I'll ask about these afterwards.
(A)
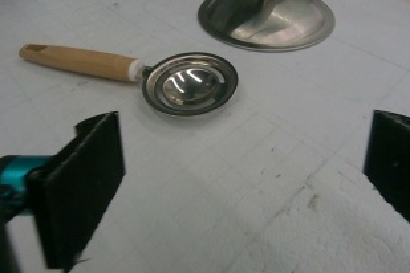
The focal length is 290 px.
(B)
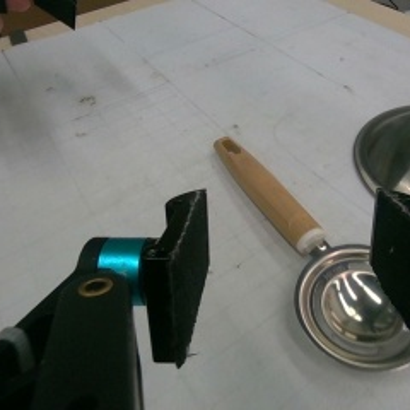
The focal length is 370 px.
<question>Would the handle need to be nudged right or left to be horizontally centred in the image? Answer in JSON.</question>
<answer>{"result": "left"}</answer>
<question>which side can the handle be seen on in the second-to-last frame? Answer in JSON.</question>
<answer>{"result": "left"}</answer>
